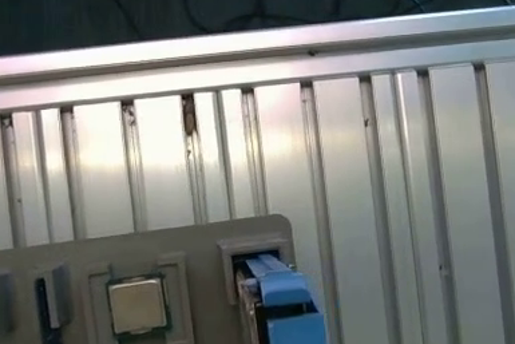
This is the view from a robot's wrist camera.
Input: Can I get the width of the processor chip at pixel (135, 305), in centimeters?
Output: 3.4 cm.
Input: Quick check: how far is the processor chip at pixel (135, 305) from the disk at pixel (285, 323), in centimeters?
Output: 15.7 cm.
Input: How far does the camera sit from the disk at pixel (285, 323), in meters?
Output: 0.190 m.
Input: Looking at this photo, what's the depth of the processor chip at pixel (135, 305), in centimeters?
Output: 32.5 cm.
